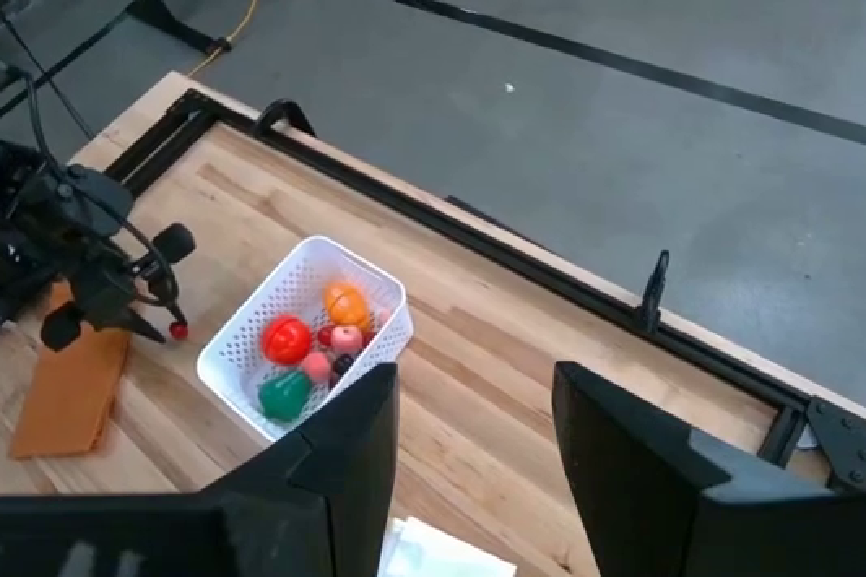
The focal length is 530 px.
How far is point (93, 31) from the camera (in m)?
2.70
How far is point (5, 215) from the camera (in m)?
0.51
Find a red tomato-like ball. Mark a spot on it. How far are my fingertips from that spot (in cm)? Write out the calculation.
Where the fingertips would meet: at (484, 384), depth ~ 10.9 cm
Red tomato-like ball: at (286, 334), depth ~ 57.2 cm
Forward = object depth - fingertip depth = 57.2 - 10.9 = 46.3 cm
Right of the fingertips ~ -17.0 cm
Down from the fingertips ~ 2.4 cm
Straight-line distance = sqrt(forward**2 + right**2 + down**2) = sqrt(46.3**2 + (-17.0)**2 + 2.4**2) = 49.4 cm
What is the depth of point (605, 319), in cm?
56.5
